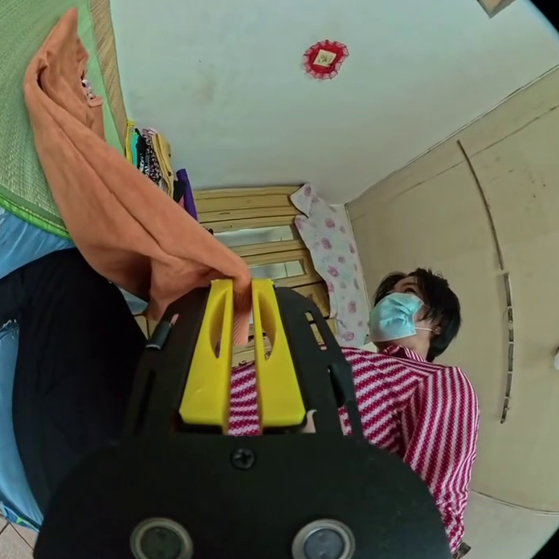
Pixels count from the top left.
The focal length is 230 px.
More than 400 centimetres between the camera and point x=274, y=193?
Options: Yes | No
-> No
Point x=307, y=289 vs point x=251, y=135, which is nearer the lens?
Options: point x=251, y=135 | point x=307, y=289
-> point x=251, y=135
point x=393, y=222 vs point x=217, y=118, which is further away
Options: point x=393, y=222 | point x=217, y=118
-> point x=393, y=222
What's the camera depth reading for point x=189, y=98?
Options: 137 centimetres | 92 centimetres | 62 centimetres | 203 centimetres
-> 92 centimetres
